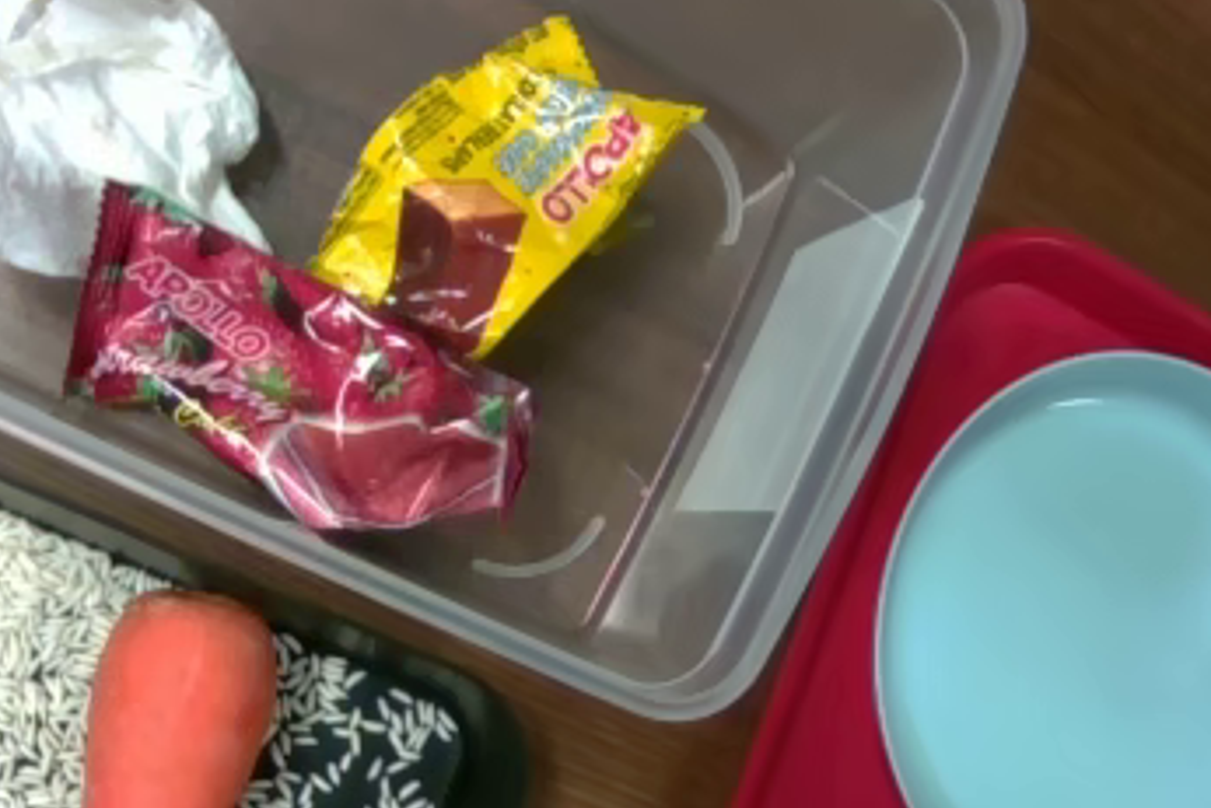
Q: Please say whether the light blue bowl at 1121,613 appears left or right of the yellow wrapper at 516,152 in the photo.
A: right
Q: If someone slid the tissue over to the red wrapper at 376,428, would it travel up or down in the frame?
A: down
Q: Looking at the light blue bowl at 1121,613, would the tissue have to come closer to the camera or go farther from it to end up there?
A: farther
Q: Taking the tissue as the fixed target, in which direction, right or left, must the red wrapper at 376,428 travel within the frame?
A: left
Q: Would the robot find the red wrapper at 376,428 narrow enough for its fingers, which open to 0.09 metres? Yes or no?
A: yes
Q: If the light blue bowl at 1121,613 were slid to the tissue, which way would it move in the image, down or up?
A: up
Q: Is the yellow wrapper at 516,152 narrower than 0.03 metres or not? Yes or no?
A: no
